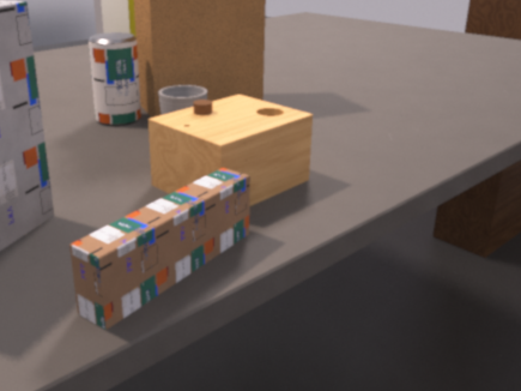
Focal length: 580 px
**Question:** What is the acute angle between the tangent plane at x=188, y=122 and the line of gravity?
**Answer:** 90°

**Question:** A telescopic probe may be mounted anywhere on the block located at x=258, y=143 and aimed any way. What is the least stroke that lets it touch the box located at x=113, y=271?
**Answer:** 1.2 cm

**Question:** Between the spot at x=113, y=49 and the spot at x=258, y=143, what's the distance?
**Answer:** 30.7 cm

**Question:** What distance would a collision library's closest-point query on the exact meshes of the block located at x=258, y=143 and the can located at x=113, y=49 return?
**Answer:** 18.6 cm

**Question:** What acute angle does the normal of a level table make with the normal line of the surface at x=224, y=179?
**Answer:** 0°

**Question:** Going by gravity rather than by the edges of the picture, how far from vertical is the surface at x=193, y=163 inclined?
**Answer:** 0°

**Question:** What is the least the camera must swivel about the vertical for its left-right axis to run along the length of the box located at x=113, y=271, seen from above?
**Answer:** 56°

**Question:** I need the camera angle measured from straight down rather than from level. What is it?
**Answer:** 65°

